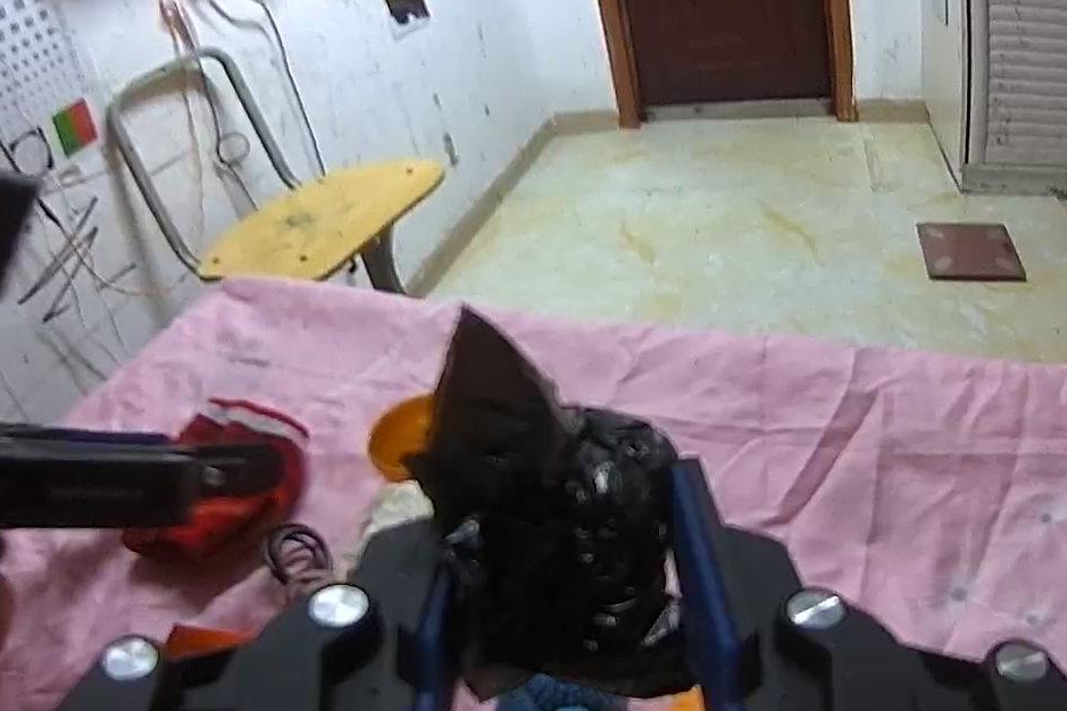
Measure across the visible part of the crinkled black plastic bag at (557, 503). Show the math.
Actual size ≈ 3.4 cm
Endpoints: (434, 512), (668, 495)
Size in pixels = √((668 − 434)² + (512 − 495)²) = 235 px
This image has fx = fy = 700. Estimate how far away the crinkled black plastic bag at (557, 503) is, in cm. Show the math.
Distance = focal length × actual size ÷ size in pixels = 700 × 3.4 ÷ 235 = 10.1 cm
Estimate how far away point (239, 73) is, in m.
1.133
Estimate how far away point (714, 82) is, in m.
2.486
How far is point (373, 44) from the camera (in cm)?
160.7
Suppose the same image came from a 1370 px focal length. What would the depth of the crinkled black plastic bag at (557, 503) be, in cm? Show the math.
Distance = focal length × actual size ÷ size in pixels = 1370 × 3.4 ÷ 235 = 19.8 cm
